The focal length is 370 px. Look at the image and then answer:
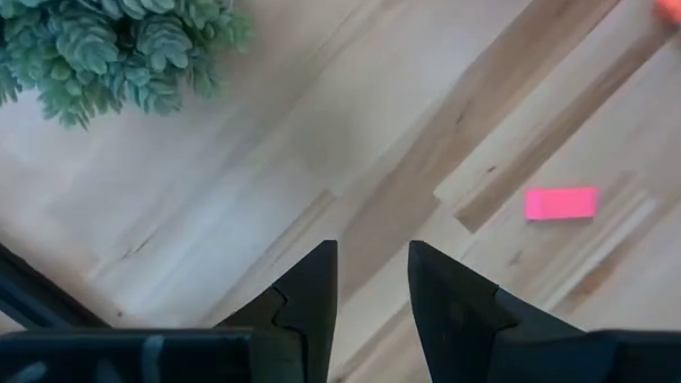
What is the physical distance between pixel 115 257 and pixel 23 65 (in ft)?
0.47

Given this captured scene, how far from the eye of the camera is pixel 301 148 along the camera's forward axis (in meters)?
0.25

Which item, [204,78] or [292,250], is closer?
[204,78]

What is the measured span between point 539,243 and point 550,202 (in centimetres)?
3.2

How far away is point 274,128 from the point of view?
243 mm

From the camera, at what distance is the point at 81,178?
23.9 cm

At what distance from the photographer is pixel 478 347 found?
0.06 m

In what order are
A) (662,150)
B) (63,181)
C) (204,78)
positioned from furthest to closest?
(662,150)
(63,181)
(204,78)

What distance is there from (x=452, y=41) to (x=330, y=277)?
214 millimetres

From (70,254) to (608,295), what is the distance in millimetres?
393

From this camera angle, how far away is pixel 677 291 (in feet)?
0.92

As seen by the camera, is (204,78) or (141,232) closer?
(204,78)

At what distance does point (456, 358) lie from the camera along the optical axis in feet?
0.24

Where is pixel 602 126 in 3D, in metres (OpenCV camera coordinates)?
(0.188, -0.047, 0.258)

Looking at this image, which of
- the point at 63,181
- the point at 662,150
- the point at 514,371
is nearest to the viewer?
the point at 514,371

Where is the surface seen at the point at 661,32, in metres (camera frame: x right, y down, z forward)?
(0.224, -0.112, 0.251)

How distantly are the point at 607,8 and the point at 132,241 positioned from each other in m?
0.36

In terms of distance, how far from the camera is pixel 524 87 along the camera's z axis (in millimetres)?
250

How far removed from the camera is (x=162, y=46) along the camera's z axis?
0.14 m

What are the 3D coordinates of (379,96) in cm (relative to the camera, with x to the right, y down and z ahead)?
(2.6, -6.4, 24.4)

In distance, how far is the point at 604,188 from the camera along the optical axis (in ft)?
0.87

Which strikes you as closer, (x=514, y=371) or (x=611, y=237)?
(x=514, y=371)

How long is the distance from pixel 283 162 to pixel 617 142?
0.787ft
